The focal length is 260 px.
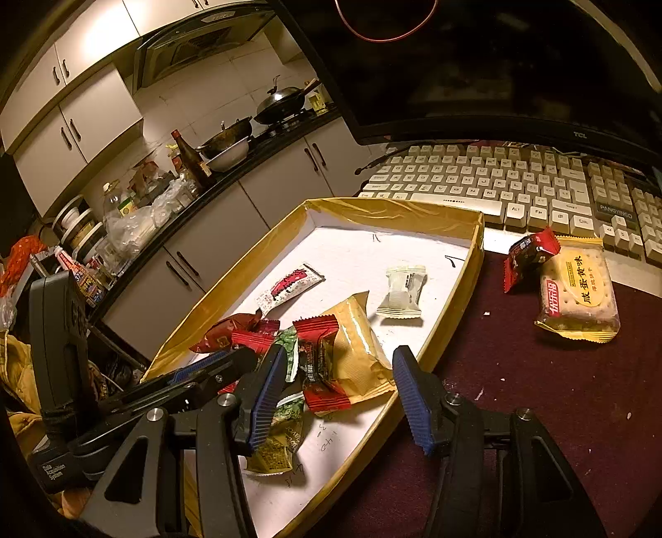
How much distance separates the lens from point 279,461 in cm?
12.6

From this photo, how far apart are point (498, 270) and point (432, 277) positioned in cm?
6.2

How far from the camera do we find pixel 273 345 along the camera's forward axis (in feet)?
0.369

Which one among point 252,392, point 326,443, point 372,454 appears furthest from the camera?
point 326,443

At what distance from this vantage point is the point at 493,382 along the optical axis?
0.439 ft

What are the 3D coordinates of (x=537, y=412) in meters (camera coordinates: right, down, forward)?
(0.123, 0.078, 0.105)

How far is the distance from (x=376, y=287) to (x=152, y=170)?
135.4 cm

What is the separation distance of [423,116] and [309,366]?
34.8cm

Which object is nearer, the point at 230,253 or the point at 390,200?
the point at 390,200

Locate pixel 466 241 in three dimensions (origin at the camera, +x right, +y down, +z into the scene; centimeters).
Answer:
(12.1, -4.0, 21.4)

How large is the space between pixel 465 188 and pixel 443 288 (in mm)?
127

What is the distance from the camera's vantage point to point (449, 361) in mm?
159

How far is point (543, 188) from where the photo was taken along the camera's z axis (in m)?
0.184

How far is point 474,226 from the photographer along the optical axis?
19.8 centimetres

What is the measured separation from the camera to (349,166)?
49.29 inches

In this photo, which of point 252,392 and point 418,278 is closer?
point 252,392

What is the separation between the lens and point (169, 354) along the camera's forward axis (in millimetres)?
233

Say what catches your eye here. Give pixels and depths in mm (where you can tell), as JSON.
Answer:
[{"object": "biscuit packet", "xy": [579, 298]}, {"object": "box", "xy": [476, 248], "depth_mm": 169}, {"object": "tabletop", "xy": [538, 393], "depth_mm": 112}]
